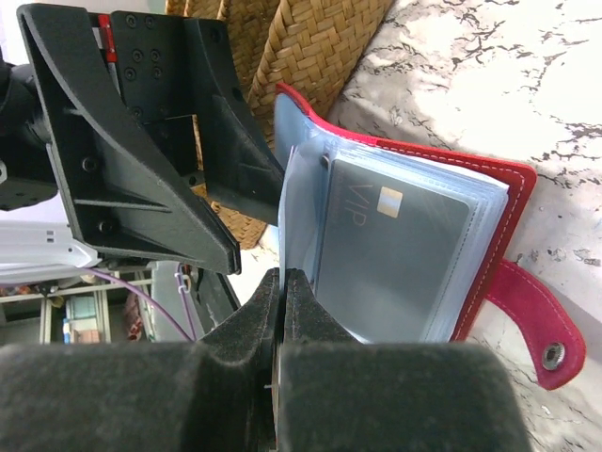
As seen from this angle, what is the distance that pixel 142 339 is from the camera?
272.9 cm

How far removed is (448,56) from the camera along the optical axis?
171 millimetres

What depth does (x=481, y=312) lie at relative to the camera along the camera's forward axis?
0.548 ft

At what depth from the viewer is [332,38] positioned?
0.197 meters

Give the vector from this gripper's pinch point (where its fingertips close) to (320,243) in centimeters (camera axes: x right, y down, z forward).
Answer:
(1.3, -1.3, 1.7)

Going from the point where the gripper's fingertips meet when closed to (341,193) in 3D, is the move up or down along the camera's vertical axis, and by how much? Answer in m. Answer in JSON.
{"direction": "up", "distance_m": 0.034}

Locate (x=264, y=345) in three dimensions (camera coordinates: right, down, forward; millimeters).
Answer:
(-8, 24, 77)

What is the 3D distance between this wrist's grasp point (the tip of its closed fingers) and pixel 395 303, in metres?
0.045

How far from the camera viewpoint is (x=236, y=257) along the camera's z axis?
150 millimetres

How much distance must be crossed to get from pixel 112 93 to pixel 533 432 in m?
0.222

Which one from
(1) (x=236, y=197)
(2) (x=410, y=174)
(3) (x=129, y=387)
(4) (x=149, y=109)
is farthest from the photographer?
(1) (x=236, y=197)

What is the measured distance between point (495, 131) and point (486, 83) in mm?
21

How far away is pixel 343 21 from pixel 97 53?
0.119 metres

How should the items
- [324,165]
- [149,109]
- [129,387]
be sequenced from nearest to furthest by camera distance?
[129,387] < [324,165] < [149,109]

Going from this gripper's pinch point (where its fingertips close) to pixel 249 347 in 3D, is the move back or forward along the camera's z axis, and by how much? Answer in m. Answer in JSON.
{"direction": "back", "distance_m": 0.075}

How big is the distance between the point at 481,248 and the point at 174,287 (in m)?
0.738

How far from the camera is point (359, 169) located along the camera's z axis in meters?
0.144

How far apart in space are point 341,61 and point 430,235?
0.423 ft

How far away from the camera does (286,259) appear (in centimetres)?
13.9

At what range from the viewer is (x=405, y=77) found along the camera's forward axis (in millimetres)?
194

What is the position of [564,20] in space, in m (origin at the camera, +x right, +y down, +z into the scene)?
(0.093, -0.074, 0.130)

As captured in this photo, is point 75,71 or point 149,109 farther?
point 149,109

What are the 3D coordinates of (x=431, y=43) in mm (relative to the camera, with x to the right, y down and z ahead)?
(62, -91, 179)

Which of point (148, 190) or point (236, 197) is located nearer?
point (148, 190)

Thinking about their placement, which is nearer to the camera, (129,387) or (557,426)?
(129,387)

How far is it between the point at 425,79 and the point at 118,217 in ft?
0.540

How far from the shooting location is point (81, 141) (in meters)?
0.158
